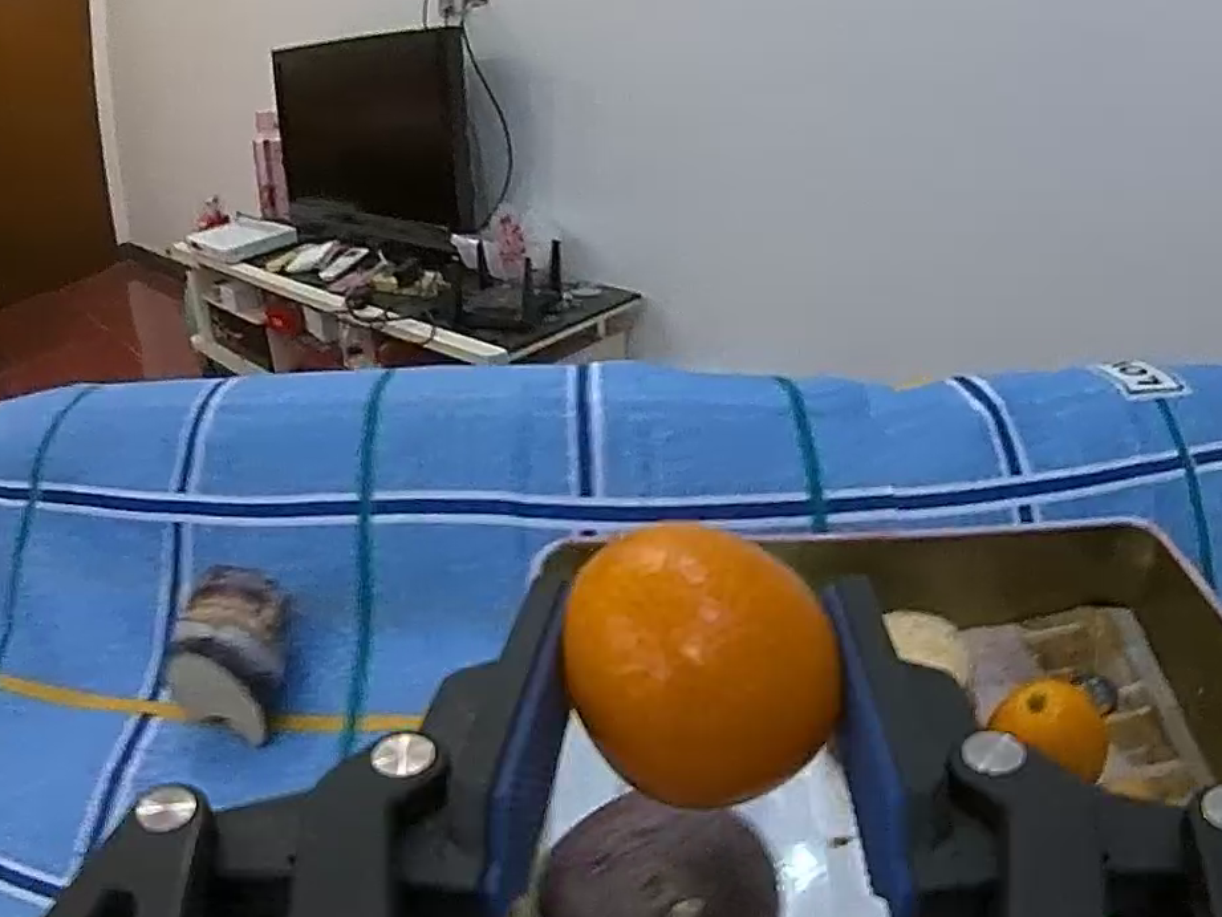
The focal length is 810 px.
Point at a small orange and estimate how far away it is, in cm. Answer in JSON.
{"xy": [702, 653], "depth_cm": 9.2}
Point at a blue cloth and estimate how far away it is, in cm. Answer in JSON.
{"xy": [39, 707], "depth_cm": 19.8}
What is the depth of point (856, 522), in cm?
26.9
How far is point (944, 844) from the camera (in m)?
0.068
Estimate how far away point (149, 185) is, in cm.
308.3
